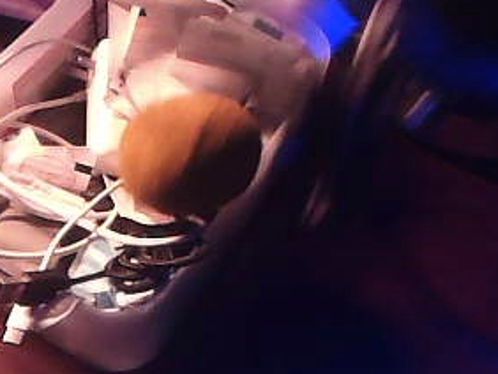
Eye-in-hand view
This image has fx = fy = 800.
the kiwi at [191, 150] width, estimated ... 6.4 centimeters
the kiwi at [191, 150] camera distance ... 36.3 centimeters
